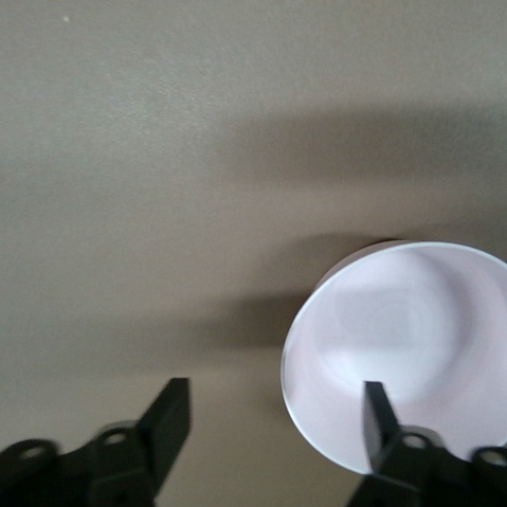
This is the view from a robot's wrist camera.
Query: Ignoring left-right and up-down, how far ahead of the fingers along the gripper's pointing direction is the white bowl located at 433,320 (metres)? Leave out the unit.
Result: 0.050
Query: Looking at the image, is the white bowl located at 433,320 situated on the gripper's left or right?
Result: right
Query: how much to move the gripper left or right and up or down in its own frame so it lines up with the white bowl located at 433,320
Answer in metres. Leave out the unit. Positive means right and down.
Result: 0.078, -0.026
